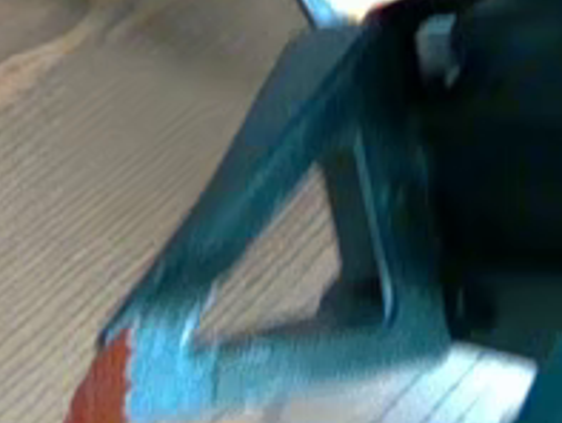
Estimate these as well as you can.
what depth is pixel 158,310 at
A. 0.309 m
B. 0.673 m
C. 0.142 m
C. 0.142 m
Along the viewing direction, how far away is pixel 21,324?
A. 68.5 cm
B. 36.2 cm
B. 36.2 cm
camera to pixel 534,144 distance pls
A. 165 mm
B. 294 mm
A. 165 mm
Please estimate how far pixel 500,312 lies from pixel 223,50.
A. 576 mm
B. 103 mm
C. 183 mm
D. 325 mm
D. 325 mm
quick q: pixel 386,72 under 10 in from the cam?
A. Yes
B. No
A. Yes
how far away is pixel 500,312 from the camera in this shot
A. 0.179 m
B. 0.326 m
A. 0.179 m
